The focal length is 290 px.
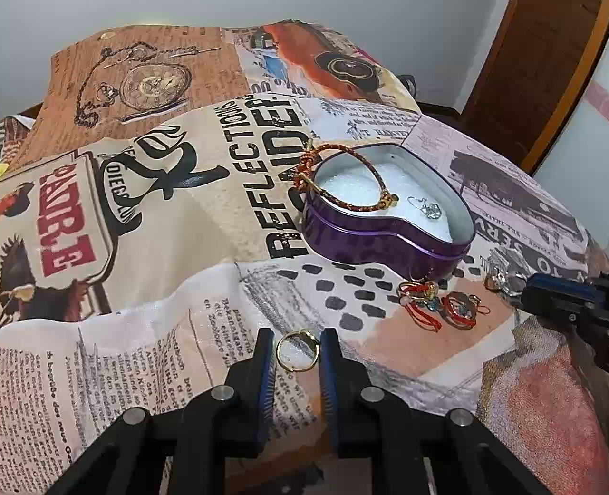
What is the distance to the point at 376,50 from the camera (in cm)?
137.7

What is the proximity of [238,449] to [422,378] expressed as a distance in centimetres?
8.6

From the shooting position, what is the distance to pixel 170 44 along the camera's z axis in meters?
0.439

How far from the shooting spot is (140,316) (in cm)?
12.7

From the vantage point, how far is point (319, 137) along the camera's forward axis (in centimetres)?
24.2

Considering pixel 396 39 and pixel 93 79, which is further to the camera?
pixel 396 39

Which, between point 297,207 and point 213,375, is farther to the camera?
point 297,207

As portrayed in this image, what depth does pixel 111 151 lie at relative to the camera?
306mm

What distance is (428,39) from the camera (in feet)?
4.448

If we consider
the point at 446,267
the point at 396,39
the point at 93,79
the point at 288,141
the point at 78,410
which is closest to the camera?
the point at 78,410

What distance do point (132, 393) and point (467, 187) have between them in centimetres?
29.5

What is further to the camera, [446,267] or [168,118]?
[168,118]

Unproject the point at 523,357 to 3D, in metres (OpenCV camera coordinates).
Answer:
(0.122, 0.058, 0.119)

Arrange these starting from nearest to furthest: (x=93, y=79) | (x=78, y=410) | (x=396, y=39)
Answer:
(x=78, y=410) < (x=93, y=79) < (x=396, y=39)

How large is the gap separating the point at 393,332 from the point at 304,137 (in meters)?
0.177

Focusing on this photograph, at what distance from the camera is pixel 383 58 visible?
1.438 metres

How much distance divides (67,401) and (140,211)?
0.396 feet

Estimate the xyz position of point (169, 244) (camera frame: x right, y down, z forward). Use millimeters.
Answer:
(-75, -3, 150)

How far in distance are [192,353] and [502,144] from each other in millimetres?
2172

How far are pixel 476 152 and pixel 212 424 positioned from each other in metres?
0.360

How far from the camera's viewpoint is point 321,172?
166mm

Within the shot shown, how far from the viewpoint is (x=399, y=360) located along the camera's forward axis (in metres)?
0.118

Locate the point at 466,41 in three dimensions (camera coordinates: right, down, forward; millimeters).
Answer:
(1099, -1419, 1384)
